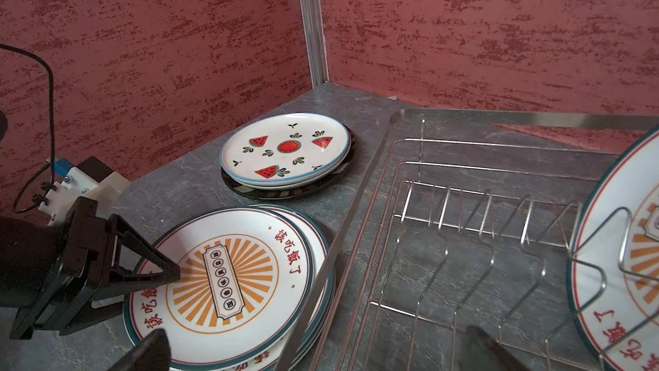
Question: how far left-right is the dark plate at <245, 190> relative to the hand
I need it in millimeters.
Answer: 89 mm to the left.

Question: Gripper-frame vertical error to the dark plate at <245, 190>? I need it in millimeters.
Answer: 119 mm down.

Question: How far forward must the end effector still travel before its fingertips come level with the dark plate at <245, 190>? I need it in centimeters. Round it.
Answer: 31 cm.

